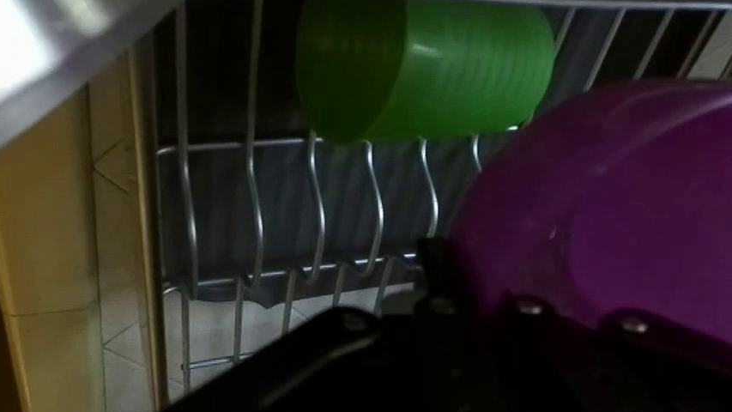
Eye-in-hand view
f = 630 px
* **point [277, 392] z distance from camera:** 0.099 meters
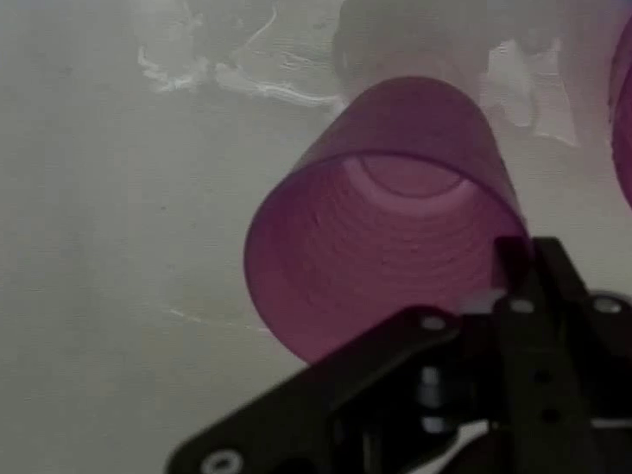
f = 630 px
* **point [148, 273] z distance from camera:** 0.318 meters
